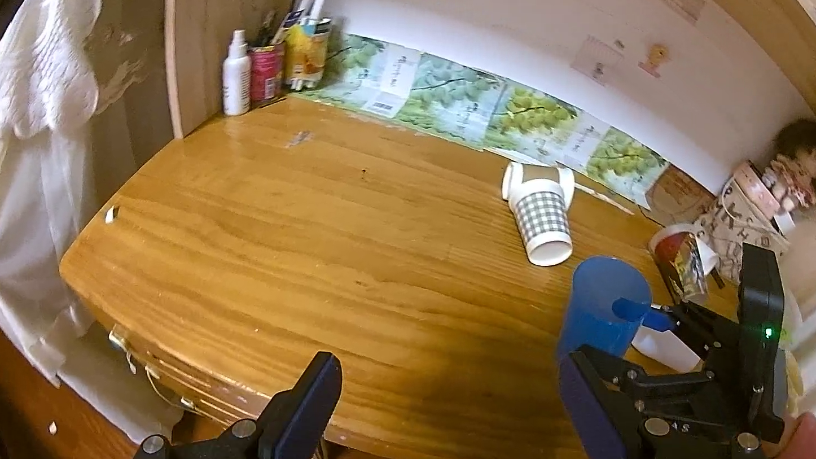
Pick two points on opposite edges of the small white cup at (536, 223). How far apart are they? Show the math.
Real span ~ 10.0 cm
Edge pixels: (535, 264), (538, 178)
Span in the image = sqrt((538 - 535)**2 + (264 - 178)**2) = 86 px
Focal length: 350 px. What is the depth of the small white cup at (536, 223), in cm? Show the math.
Depth = focal length * real span / span in the image = 350 * 10.0 / 86 = 40.7 cm
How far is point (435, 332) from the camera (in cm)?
29.8
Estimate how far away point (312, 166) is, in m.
0.387
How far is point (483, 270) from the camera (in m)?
0.361
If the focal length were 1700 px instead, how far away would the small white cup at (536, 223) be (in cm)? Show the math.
Depth = focal length * real span / span in the image = 1700 * 10.0 / 86 = 197.7 cm
